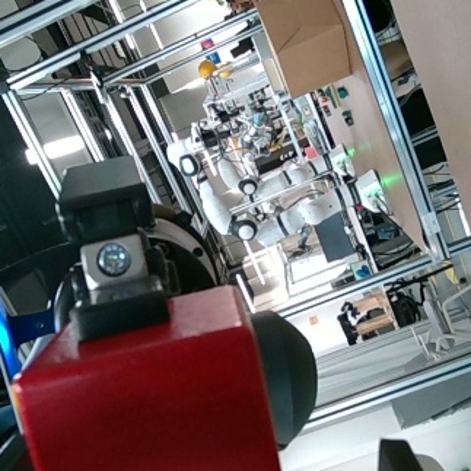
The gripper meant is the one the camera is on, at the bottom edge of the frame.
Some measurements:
Q: left or right of the gripper, the red block?
A: Left.
